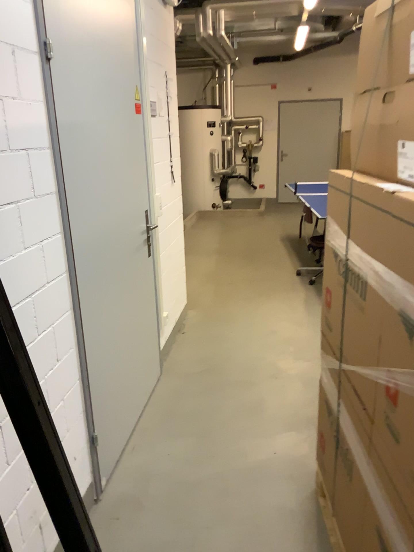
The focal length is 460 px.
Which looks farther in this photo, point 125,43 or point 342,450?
point 125,43

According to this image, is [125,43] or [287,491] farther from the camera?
[125,43]

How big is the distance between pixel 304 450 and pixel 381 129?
158 centimetres

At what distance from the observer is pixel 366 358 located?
1280 millimetres

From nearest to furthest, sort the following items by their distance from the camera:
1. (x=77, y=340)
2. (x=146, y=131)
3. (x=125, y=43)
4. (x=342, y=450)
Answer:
1. (x=342, y=450)
2. (x=77, y=340)
3. (x=125, y=43)
4. (x=146, y=131)

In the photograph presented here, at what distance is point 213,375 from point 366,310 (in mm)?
1806

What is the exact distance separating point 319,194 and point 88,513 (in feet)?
12.3

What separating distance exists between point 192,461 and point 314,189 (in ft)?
11.0

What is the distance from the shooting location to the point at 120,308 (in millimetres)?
2186

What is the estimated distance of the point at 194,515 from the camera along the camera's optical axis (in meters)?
1.89

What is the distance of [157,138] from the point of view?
275 centimetres

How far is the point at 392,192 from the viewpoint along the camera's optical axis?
3.56ft

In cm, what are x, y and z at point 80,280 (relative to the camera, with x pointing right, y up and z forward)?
(-48, -4, 175)

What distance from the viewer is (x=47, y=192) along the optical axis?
1.52 meters

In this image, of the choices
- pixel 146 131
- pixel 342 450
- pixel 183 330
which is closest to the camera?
pixel 342 450

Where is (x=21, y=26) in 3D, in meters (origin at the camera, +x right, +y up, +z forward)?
(-0.55, 0.73, 1.36)

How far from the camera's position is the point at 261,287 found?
177 inches

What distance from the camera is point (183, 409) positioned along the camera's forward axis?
2594 millimetres

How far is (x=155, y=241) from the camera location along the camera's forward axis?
2.73 metres

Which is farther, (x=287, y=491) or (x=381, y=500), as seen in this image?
(x=287, y=491)

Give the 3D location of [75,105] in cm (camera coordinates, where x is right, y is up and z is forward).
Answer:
(-48, 61, 170)

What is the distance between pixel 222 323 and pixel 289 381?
99cm

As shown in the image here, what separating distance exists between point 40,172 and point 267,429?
1.70 metres
